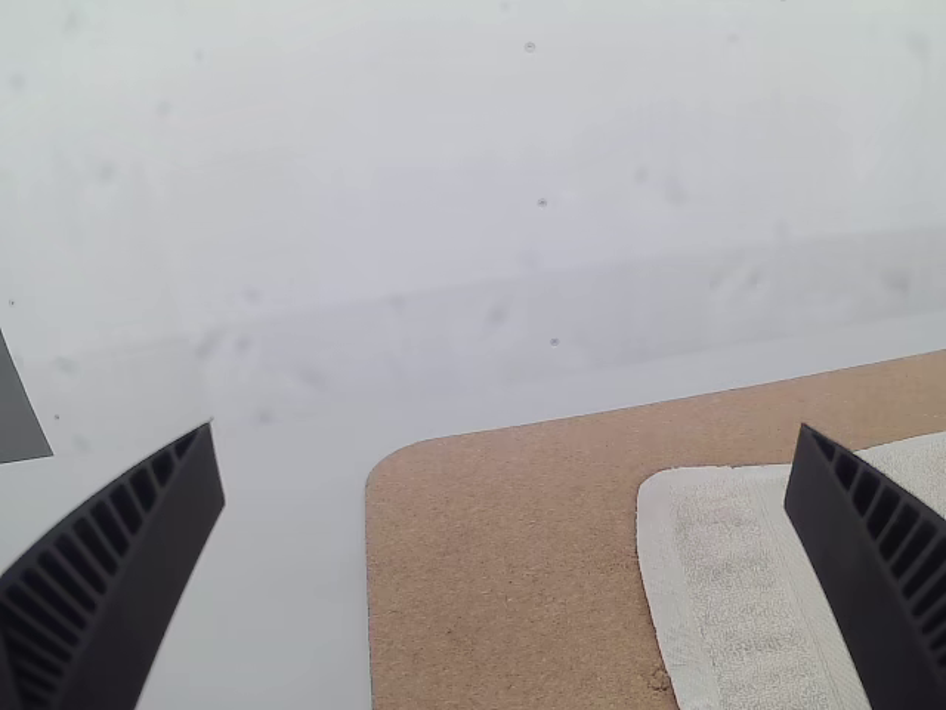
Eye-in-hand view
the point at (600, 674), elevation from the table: 0.0in
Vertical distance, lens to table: 11.1in
